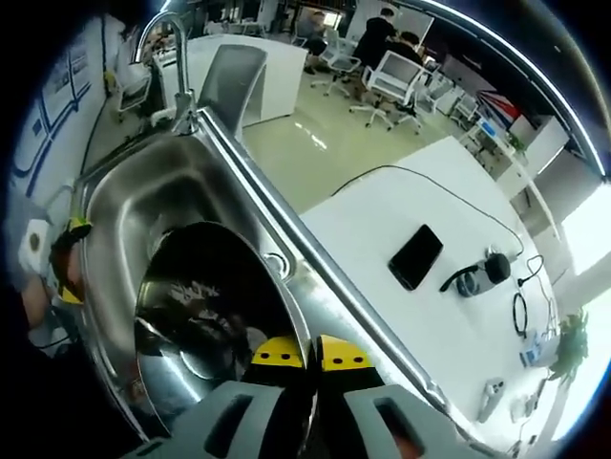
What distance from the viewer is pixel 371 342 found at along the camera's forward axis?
0.244 metres

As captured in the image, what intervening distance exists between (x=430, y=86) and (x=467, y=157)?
2445mm

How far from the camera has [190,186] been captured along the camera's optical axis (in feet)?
1.416

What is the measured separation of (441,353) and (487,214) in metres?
0.581

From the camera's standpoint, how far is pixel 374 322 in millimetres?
253

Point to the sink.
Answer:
(134, 206)

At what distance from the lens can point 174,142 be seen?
36.4 cm

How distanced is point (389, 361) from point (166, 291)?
0.289 meters

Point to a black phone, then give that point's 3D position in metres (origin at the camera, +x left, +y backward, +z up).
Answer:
[416, 256], at (-0.205, -0.376, -0.043)

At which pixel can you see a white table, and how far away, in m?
(383, 206), 0.426 m

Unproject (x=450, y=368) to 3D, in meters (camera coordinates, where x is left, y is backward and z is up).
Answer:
(-0.278, -0.281, -0.276)

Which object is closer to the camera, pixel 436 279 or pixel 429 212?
pixel 436 279

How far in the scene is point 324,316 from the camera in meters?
0.249

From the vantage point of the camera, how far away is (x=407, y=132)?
7.612ft

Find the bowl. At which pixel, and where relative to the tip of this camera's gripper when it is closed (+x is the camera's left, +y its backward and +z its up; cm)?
[205,307], offset (10.6, -2.1, -0.7)

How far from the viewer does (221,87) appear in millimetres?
608

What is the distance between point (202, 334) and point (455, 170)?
888 millimetres

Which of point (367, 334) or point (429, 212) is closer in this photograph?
point (367, 334)

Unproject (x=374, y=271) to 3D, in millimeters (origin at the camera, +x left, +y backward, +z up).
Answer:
(-105, -348, -64)

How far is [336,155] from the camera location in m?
1.692

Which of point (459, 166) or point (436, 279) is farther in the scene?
point (459, 166)
